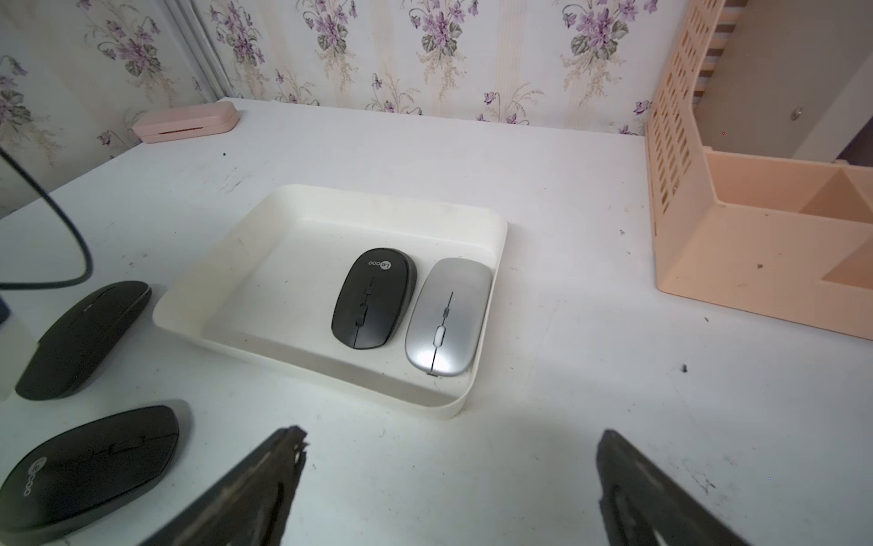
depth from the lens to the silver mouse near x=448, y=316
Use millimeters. About 247 millimeters.
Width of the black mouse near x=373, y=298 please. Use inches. Somewhere near 2.3 inches.
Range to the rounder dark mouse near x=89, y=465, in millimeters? The depth is 190 millimeters.
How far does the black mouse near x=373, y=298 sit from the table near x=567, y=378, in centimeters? Looks like 16.2 centimeters.
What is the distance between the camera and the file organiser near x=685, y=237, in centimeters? Its depth is about 23.2 centimeters.
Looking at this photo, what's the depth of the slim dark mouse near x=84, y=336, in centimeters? I'd say 26.6 centimeters.
